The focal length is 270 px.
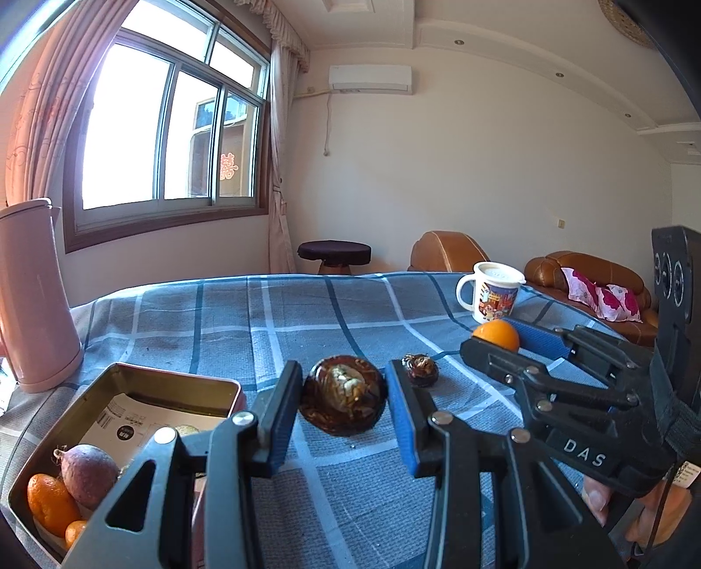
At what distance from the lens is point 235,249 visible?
6.142 ft

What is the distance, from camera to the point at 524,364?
10.9cm

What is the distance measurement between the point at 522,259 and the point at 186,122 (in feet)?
10.010

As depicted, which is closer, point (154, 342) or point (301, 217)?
point (154, 342)

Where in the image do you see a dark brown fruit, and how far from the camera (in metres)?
(343, 401), 0.106 metres

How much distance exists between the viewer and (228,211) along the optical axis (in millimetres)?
1690

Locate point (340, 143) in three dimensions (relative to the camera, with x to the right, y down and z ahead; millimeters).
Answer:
(-21, -1489, 2253)

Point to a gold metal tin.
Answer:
(132, 385)

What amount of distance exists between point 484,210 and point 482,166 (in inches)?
17.14

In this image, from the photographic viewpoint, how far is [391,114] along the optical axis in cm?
206.6

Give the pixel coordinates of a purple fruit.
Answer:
(88,473)

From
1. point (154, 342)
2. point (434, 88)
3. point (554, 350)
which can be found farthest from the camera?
point (434, 88)

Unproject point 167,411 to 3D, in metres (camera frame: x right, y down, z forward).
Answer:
(-0.168, 0.107, 0.200)

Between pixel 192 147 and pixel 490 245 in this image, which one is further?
pixel 490 245

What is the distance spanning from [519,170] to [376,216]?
5.094ft

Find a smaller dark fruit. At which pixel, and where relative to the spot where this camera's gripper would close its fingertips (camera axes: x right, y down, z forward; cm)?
(422, 368), offset (8.6, 3.9, 14.3)

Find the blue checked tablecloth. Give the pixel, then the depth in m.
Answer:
[307, 315], 0.388 m

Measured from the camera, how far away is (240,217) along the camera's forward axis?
73.67 inches

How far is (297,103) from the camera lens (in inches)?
85.20

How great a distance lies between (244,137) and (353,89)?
3.783ft

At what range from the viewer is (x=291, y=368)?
111mm

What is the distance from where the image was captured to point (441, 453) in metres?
0.066
